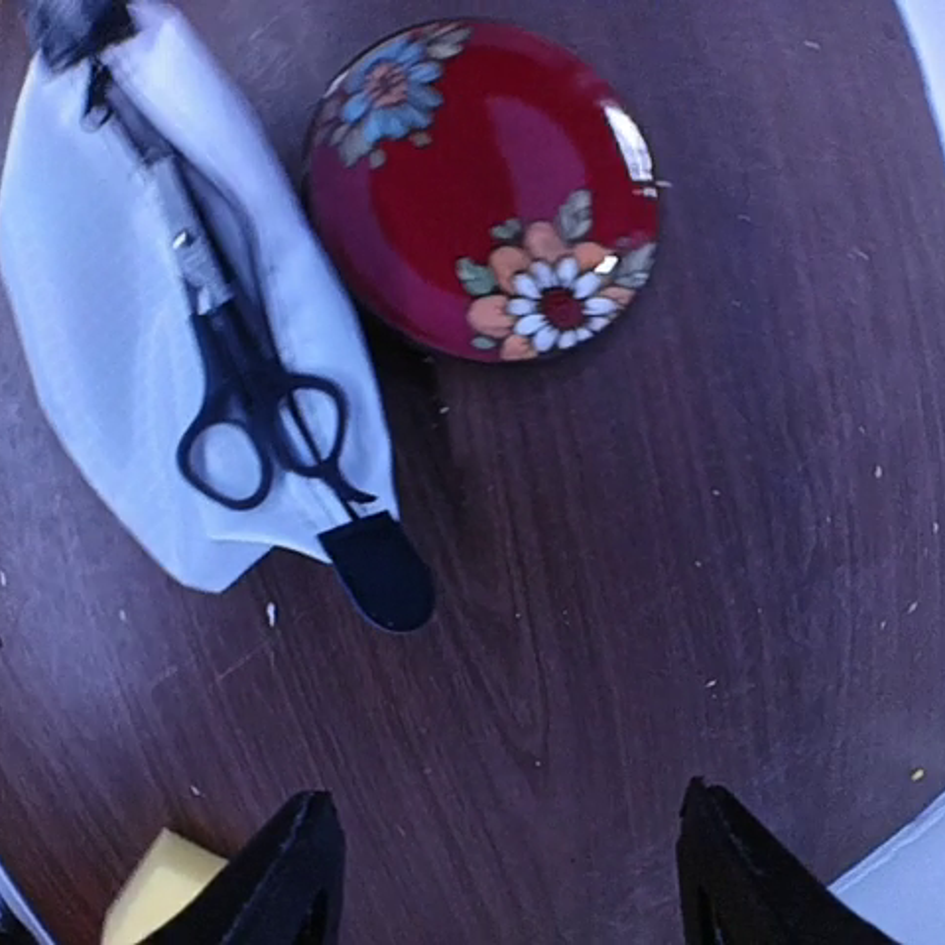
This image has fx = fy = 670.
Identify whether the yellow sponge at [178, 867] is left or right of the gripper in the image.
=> left
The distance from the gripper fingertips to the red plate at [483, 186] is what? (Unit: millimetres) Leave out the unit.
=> 250
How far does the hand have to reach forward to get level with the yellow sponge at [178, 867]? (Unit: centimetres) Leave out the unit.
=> 7.8
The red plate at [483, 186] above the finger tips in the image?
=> yes
